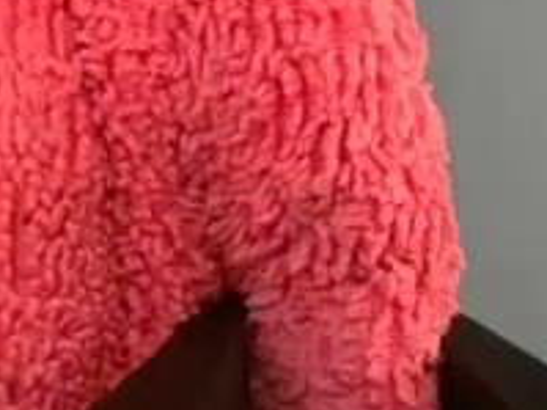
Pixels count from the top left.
**what is distance of the spot at pixel [185, 97] to the camera
Round it.**
~10 centimetres

**Estimate the true distance between the spot at pixel [355, 193] and the spot at pixel [185, 97]. Round it.**
~2 centimetres

**Please give distance of the spot at pixel [229, 15] from the spot at pixel [485, 359]. Round it.**
~5 centimetres

**What is the depth value of the spot at pixel [410, 370]? Round it.**
~10 centimetres

**Distance of the spot at pixel [61, 141] from camera < 5 centimetres?**
no

**Give me the depth of the spot at pixel [355, 193]. Round it.**
~9 centimetres

**How far back from the lens is the spot at pixel [50, 163]? Round it.**
~11 centimetres

**Camera distance of the spot at pixel [229, 15]? Round it.**
~10 centimetres

